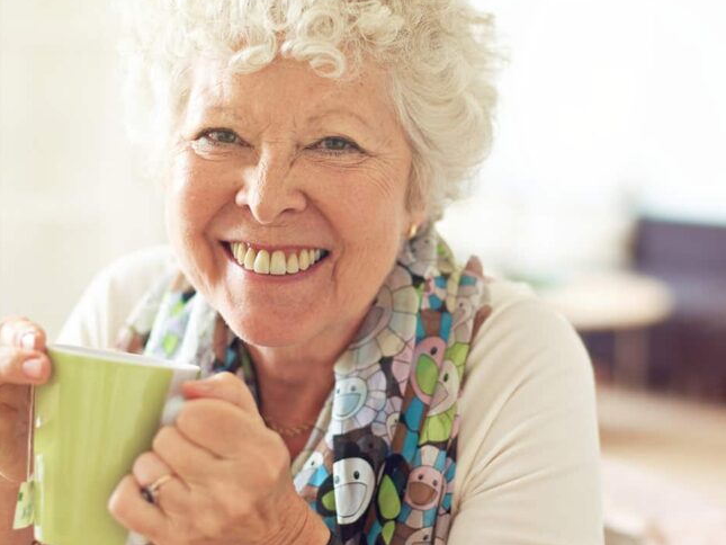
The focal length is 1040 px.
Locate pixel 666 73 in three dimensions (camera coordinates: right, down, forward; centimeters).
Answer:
(224, -147, 755)

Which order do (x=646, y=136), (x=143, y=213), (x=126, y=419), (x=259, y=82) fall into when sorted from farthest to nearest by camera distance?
(x=646, y=136) > (x=143, y=213) > (x=259, y=82) > (x=126, y=419)

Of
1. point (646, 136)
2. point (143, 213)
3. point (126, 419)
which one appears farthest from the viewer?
point (646, 136)

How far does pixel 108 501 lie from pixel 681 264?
670 cm

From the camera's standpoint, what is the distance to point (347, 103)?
3.46ft

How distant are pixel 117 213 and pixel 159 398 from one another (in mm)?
1390

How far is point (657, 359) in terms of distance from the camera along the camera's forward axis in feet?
20.3

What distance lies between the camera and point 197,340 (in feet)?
4.09

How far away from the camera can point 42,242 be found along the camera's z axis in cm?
217

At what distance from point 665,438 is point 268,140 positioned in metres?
4.57

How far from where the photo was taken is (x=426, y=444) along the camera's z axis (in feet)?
3.73

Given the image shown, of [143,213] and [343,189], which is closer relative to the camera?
[343,189]

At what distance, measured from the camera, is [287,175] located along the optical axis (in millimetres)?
1041

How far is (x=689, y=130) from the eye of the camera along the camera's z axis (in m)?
7.45

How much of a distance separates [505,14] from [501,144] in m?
1.04

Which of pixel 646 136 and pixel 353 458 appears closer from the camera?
pixel 353 458

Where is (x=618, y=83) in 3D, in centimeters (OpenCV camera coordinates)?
(195, -144, 781)

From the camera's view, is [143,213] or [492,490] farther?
[143,213]

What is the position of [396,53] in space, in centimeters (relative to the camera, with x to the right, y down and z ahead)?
(4, -23, 108)

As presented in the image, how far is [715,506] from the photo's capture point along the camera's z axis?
1491 mm

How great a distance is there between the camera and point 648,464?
186 inches

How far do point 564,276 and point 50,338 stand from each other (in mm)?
4582

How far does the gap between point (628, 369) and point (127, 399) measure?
5941 millimetres
